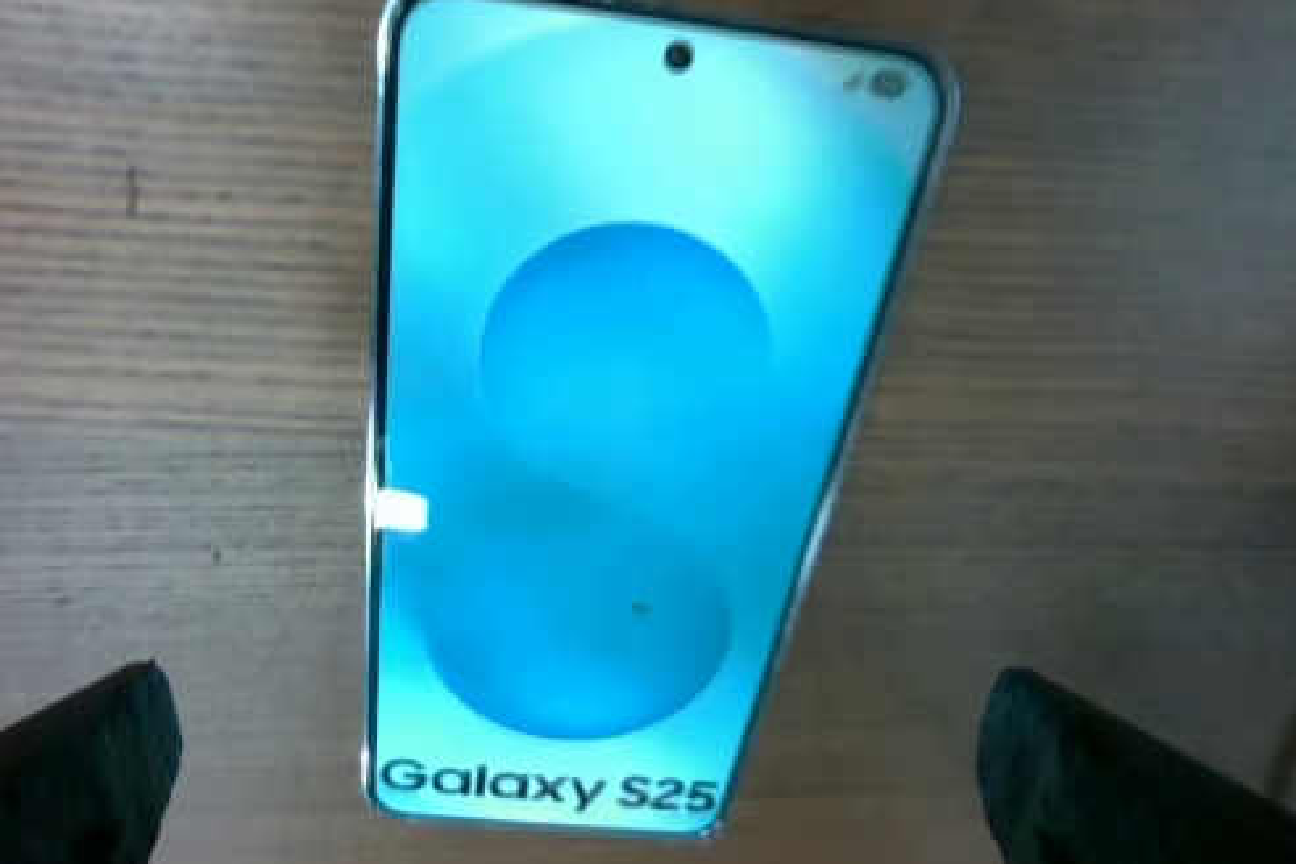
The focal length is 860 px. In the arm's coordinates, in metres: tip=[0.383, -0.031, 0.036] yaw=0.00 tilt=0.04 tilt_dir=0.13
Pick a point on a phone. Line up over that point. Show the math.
Phone: at (657, 167)
Spot straight below the gripper: (575, 519)
Error right in the picture ~ 0.010 m
Error up in the picture ~ 0.053 m
Picture right, in the arm's axes = (cos(yaw), sin(yaw)) = (cos(0.00), sin(0.00)) = (1.000, 0.000)
Picture up, in the arm's axes = (-sin(yaw), cos(yaw)) = (0.000, 1.000)
Move = error right * picture right + error up * picture up = 0.010 * (1.000, 0.000) + 0.053 * (0.000, 1.000) = (0.010, 0.053) m
Goal = tip + move = (0.383, -0.031) + (0.010, 0.053) = (0.393, 0.022) m
Length of the move = sqrt(0.010**2 + 0.053**2) = 0.054 m
Already lined up (within 0.02 m)? 0.054 >= 0.02, so no
